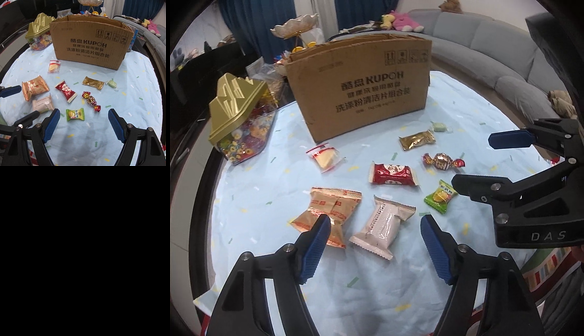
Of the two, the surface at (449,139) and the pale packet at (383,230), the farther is the surface at (449,139).
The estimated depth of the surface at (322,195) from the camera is 0.178 meters.
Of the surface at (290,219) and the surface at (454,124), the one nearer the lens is the surface at (290,219).
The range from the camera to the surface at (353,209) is 0.180 meters.
